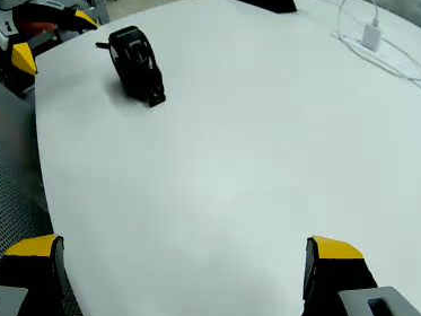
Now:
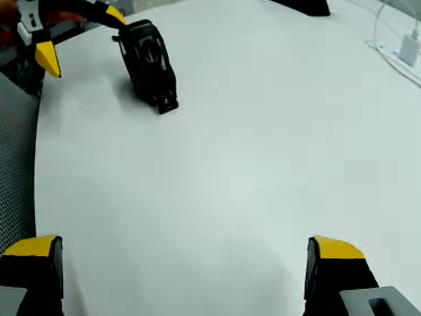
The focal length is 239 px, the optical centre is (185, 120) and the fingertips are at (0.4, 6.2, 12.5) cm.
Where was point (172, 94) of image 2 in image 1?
[160, 89]
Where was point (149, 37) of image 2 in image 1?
[138, 41]
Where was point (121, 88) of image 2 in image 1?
[111, 87]
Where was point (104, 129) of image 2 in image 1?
[101, 123]
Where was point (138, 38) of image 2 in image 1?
[128, 42]
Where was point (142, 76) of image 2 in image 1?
[131, 75]
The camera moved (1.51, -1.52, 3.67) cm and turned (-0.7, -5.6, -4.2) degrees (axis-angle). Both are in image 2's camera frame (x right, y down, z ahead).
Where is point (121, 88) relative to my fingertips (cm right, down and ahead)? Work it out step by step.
In image 1: (111, 87)
Lens distortion: small
With the camera's turn undone = (111, 87) rotated by (0.7, 5.6, 4.2) degrees = (138, 80)
Parallax in x = 138 - 121 = 17 px
Pixels from centre = 138 - 185 = -47 px
Depth = (focal length * move right - pixels from centre * move ahead) / parallax = (239 * 1.51 - (-47) * 3.67) / 17 = (360.89 - (-172.49)) / 17 = 533.38 / 17 = 31.4 cm
Right of the camera ≈ -8.7 cm
Down from the camera ≈ -4.3 cm
Offset = (right, down, depth) - fingertips = (-8.7, -4.3, 31.4) - (0.4, 6.2, 12.5) = (-9.1, -10.5, 18.9) cm
Between the fingers? no
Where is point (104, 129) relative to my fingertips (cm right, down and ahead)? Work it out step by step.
In image 1: (101, 123)
Lens distortion: small
With the camera's turn undone = (101, 123) rotated by (0.7, 5.6, 4.2) degrees = (127, 115)
Parallax in x = 127 - 104 = 23 px
Pixels from centre = 127 - 185 = -58 px
Depth = (focal length * move right - pixels from centre * move ahead) / parallax = (239 * 1.51 - (-58) * 3.67) / 23 = (360.89 - (-212.86)) / 23 = 573.75 / 23 = 24.9 cm
Right of the camera ≈ -8.8 cm
Down from the camera ≈ 1.0 cm
Offset = (right, down, depth) - fingertips = (-8.8, 1.0, 24.9) - (0.4, 6.2, 12.5) = (-9.2, -5.2, 12.4) cm
Between the fingers? no
